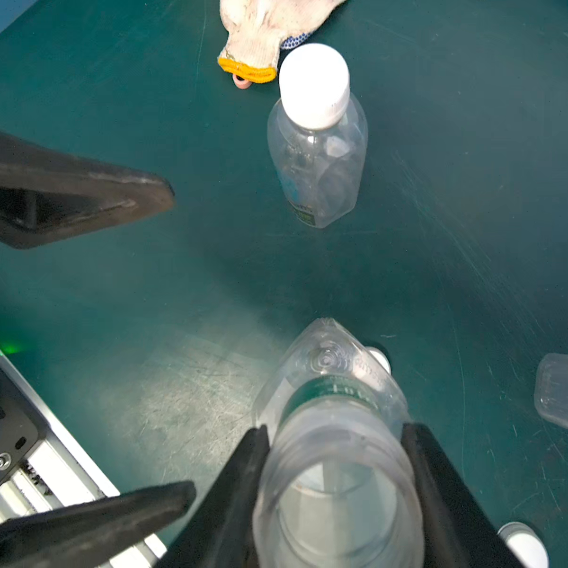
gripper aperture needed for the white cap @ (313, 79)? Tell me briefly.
The span of the white cap @ (313, 79) from edge to edge is 3.9 cm.
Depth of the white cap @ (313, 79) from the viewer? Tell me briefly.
The white cap @ (313, 79) sits 17.7 cm from the camera.
